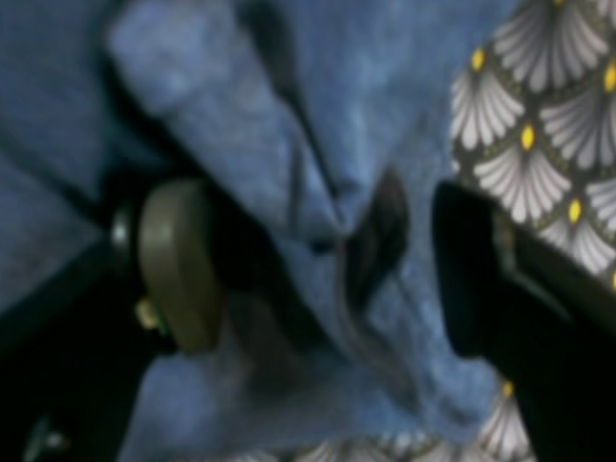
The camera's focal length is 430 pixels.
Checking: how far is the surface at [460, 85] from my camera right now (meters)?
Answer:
About 0.122 m.
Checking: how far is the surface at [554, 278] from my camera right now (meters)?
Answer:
About 0.068 m.
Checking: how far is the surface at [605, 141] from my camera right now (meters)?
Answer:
About 0.128 m.
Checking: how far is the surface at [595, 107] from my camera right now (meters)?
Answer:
About 0.126 m.
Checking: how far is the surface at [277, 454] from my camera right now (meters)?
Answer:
About 0.130 m.
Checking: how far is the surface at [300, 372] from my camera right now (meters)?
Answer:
About 0.110 m.
